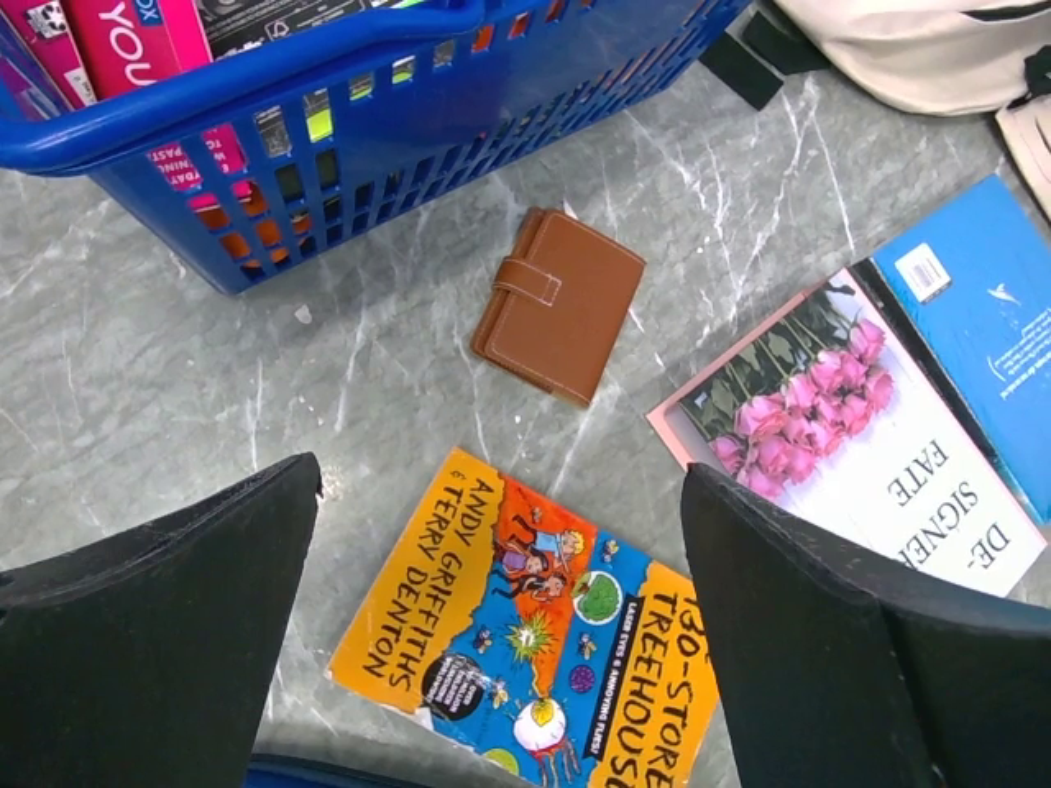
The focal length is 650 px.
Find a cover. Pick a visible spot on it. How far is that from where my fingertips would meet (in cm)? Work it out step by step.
Where the fingertips would meet: at (497, 474), depth: about 14.9 cm
Cover: at (531, 639), depth: about 33.5 cm
Forward = object depth - fingertip depth = 33.5 - 14.9 = 18.6 cm
Right of the fingertips: about 1.0 cm
Down from the fingertips: about 10.8 cm
Distance = sqrt(forward^2 + right^2 + down^2) = sqrt(18.6^2 + 1.0^2 + 10.8^2) = 21.5 cm
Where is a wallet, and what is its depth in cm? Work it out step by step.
Position in the image: (567, 283)
Edge pixels: (496, 278), (620, 329)
Size in pixels = sqrt((620 - 496)^2 + (329 - 278)^2) = 134 px
Physical size: about 8.1 cm
Distance = focal length * physical size / size in pixels = 650 * 8.1 / 134 = 39.3 cm
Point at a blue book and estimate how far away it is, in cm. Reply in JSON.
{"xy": [961, 286], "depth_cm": 44.7}
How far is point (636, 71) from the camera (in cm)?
36.2
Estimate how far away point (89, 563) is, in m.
0.083
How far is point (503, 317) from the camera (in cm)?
36.9
